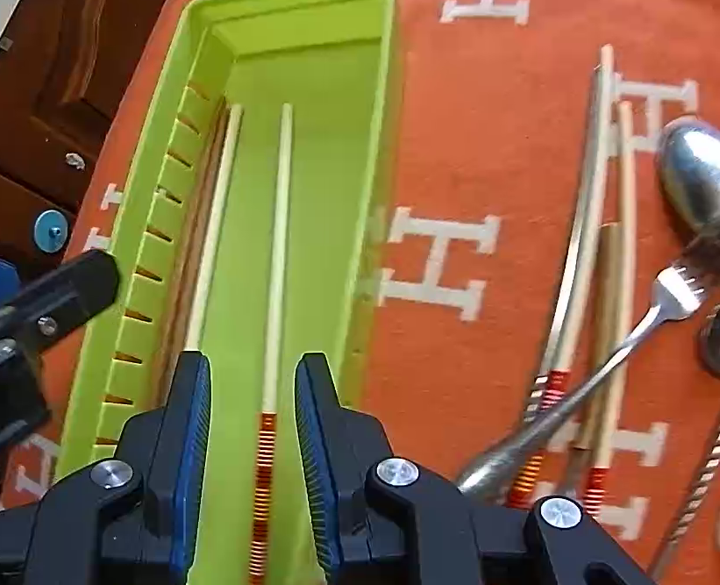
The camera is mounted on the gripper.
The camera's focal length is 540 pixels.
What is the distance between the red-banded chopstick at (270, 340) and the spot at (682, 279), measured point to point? Just about 0.179 m.
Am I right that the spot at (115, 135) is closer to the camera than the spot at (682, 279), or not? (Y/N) N
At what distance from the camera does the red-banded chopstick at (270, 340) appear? The red-banded chopstick at (270, 340) sits about 0.235 m away.
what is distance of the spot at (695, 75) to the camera Estimated at 0.206 m.
